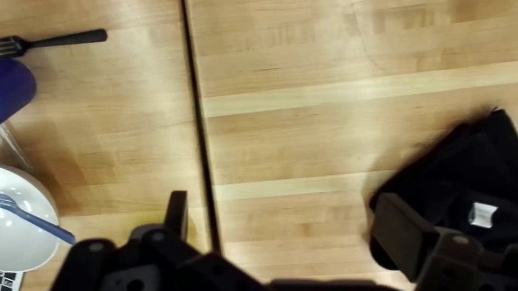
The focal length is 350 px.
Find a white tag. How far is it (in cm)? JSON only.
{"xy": [482, 210], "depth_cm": 43.3}
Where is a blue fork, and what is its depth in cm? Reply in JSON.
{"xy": [5, 202], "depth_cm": 50.8}
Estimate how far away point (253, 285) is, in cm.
8.3
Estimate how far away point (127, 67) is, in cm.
44.3
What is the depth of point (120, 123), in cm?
47.6
